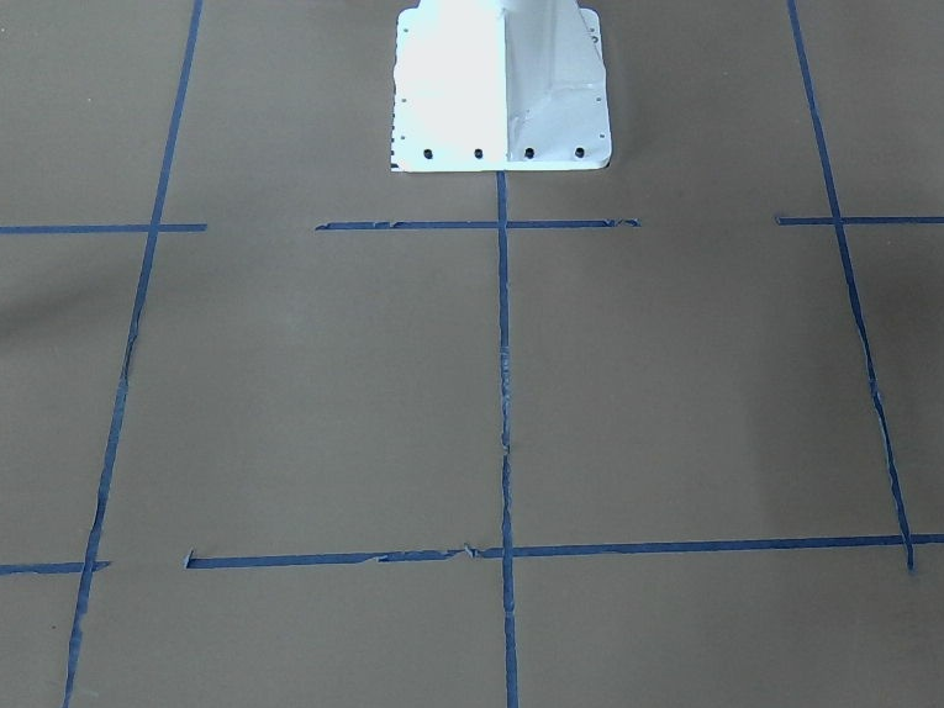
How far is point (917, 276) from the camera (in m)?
0.994
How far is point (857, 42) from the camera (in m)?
1.141
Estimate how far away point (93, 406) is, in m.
0.881
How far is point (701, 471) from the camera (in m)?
0.879
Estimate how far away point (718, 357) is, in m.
0.937
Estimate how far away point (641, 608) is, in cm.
81.8
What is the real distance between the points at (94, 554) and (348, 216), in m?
0.456
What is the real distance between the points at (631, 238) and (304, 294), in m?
0.377
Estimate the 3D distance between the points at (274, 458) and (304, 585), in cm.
13.9
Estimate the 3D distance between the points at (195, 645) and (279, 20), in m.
0.812
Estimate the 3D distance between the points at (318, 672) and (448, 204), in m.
0.547
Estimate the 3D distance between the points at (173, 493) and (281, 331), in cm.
20.6
